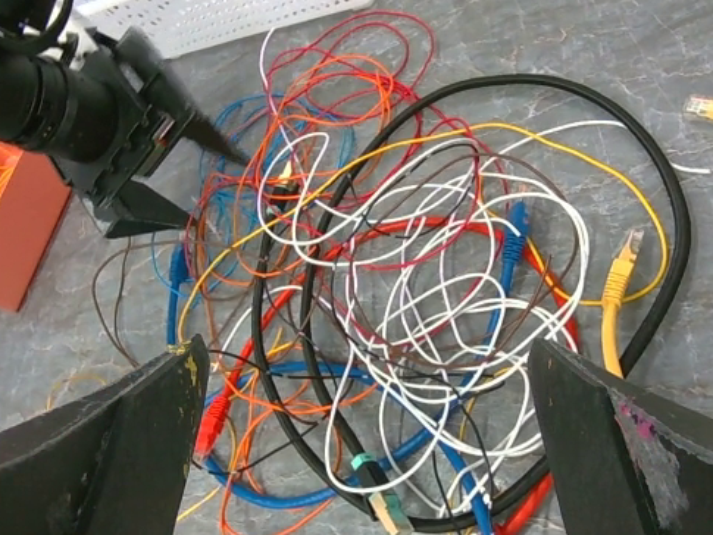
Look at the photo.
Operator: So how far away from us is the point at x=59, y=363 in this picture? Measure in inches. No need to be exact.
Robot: The camera is 20 in from the point at x=59, y=363.
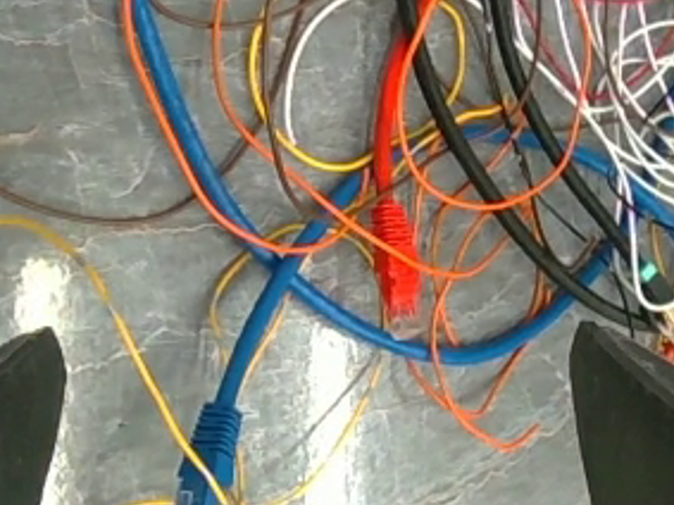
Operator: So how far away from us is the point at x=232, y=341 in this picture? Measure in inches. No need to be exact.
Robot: The camera is 12 in from the point at x=232, y=341.
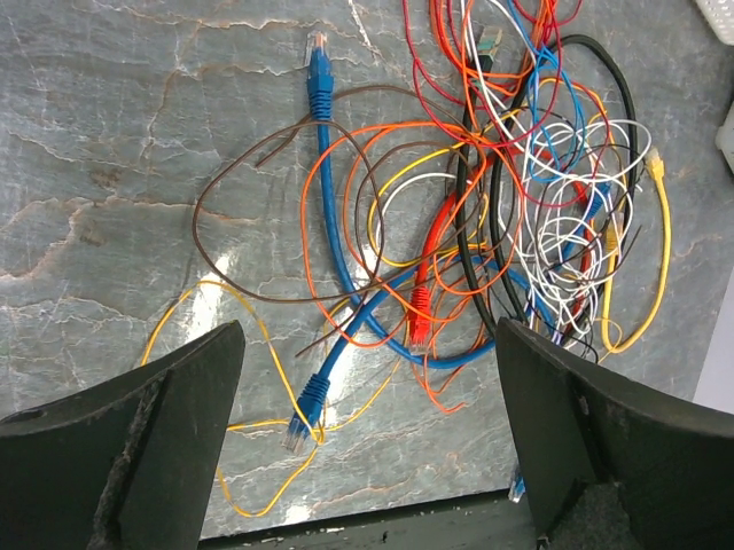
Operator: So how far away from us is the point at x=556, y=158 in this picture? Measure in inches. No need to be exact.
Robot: The camera is 14 in from the point at x=556, y=158.
